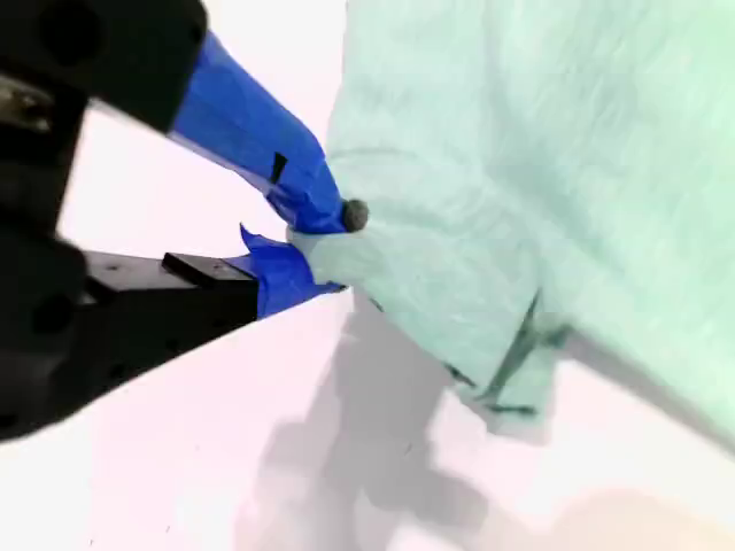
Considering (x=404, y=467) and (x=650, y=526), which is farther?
(x=404, y=467)

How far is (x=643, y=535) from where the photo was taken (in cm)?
11.1

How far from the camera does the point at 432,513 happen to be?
0.14m

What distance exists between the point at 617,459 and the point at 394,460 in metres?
0.07

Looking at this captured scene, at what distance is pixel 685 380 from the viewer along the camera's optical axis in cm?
11.4

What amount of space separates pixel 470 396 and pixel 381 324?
47 mm

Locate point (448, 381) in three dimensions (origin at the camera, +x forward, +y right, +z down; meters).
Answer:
(0.154, 0.017, 0.040)

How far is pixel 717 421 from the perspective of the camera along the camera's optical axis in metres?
0.11

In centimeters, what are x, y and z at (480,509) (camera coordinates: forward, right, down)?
(13.4, 2.3, 7.2)

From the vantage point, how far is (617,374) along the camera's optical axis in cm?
12.5

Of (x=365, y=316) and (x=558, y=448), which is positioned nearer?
(x=558, y=448)

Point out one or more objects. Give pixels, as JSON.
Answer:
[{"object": "cloth", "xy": [517, 150]}]

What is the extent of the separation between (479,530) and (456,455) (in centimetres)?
2.1

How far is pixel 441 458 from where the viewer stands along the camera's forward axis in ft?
0.48

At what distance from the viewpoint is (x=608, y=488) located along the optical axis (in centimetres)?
11.8

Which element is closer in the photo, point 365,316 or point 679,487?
point 679,487

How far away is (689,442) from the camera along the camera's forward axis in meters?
0.11

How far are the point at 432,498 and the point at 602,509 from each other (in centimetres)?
4.7
